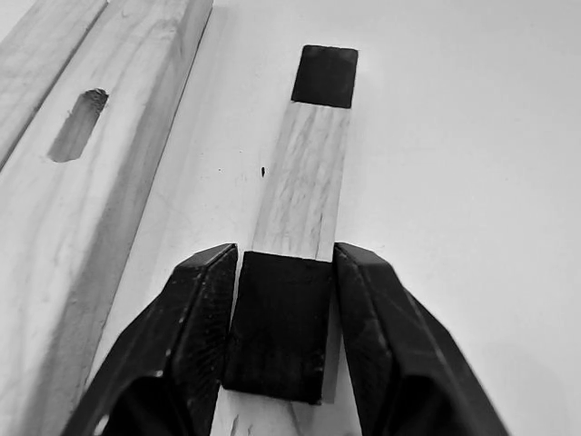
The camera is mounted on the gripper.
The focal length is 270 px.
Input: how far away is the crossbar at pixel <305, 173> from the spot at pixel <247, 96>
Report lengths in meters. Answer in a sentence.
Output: Between the spot at pixel <247, 96> and the crossbar at pixel <305, 173>, the distance is 0.061 m.
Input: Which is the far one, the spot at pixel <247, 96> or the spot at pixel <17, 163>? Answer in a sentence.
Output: Of the spot at pixel <247, 96> and the spot at pixel <17, 163>, the more remote from the camera is the spot at pixel <247, 96>.
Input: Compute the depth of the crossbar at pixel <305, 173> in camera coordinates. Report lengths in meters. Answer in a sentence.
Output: From the viewpoint of this photo, the crossbar at pixel <305, 173> is 0.104 m away.
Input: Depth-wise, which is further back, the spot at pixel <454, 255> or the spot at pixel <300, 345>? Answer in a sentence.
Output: Of the pair the spot at pixel <454, 255> and the spot at pixel <300, 345>, the one farther out is the spot at pixel <454, 255>.
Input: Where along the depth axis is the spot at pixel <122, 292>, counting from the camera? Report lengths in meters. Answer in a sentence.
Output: From the lens, the spot at pixel <122, 292> is about 0.101 m away.
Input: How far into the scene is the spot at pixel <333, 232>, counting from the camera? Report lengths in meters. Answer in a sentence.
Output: Measured from the camera, the spot at pixel <333, 232> is 0.095 m away.
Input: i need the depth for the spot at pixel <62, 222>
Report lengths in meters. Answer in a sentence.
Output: The range from the camera to the spot at pixel <62, 222> is 0.085 m.
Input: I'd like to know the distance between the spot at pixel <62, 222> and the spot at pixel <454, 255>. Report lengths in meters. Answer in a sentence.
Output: The straight-line distance between the spot at pixel <62, 222> and the spot at pixel <454, 255> is 0.135 m.
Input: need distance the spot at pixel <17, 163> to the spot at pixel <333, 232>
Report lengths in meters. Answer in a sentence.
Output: The straight-line distance between the spot at pixel <17, 163> and the spot at pixel <333, 232> is 0.111 m.
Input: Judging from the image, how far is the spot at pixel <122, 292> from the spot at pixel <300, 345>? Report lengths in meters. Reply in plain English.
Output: Straight-line distance, the spot at pixel <122, 292> to the spot at pixel <300, 345>: 0.068 m.
